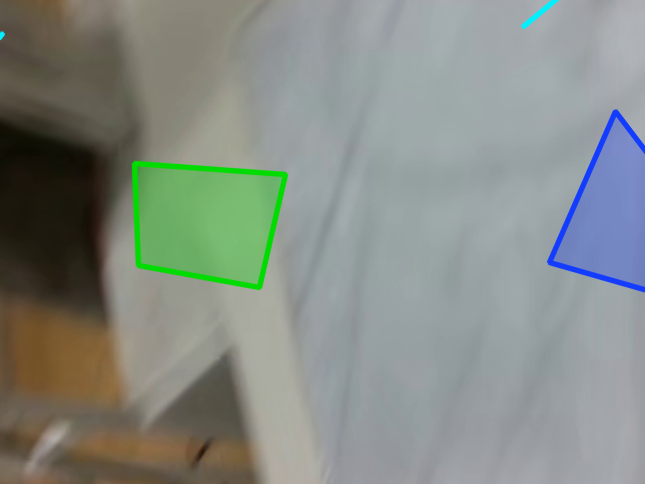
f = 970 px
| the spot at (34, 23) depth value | 105 cm |
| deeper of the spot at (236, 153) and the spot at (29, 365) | The spot at (29, 365) |
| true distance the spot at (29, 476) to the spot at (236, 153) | 64 cm |
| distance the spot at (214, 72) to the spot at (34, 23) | 70 cm |
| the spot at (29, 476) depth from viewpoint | 92 cm |
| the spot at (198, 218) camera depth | 40 cm |
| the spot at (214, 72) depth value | 42 cm |
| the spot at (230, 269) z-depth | 38 cm |
